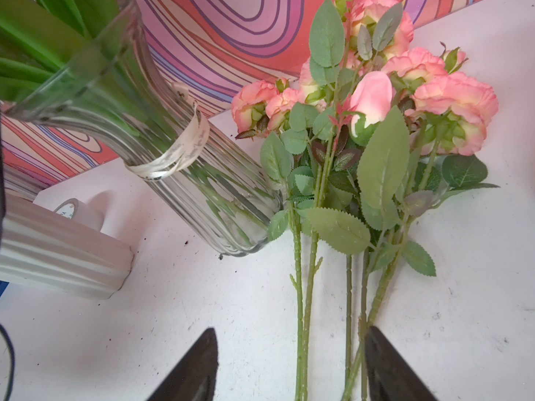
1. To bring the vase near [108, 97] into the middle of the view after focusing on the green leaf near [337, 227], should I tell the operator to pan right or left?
Left
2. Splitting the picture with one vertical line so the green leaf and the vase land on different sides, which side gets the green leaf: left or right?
Right
